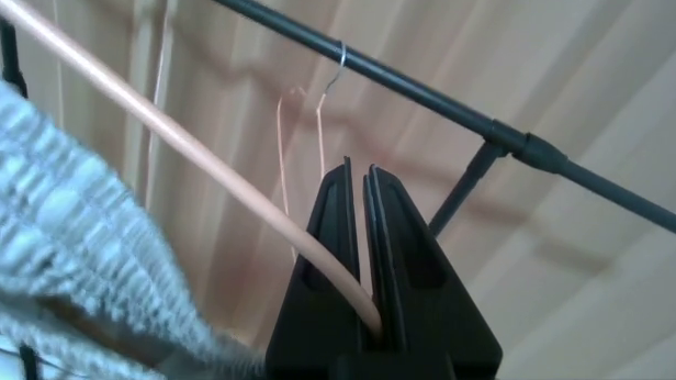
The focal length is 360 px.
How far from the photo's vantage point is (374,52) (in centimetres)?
55.4

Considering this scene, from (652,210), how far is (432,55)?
330 mm

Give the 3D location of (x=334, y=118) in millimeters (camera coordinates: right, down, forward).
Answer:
(-6, -125, 625)

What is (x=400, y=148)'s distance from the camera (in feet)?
2.061

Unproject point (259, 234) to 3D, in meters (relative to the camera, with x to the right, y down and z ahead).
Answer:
(-0.183, 0.105, 0.833)

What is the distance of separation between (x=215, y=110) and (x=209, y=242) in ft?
1.163

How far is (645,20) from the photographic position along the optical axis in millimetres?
435

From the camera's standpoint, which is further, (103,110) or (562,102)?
(103,110)

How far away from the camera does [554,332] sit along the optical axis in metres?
0.782

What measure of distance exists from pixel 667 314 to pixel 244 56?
0.931m

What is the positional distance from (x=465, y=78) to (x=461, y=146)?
113 millimetres

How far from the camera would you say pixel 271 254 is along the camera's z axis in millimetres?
858

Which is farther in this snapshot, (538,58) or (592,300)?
(592,300)

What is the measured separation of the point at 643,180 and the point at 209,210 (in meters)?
0.820

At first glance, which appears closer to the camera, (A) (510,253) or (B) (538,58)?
(B) (538,58)

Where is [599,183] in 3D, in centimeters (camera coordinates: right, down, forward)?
(26.6, -0.6, 35.9)

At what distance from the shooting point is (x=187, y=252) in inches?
35.83

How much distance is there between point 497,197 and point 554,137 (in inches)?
5.43

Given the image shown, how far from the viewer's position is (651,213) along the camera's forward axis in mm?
363

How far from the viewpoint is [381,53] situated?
1.811ft

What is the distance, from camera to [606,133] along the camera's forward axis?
536 millimetres
